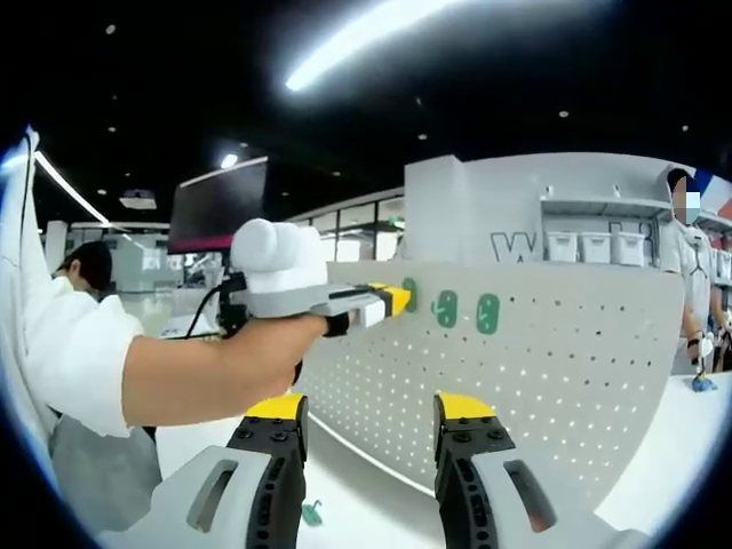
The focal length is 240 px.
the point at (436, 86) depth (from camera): 1.60 m.
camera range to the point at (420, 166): 2.89 m.
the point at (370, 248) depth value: 4.33 m.
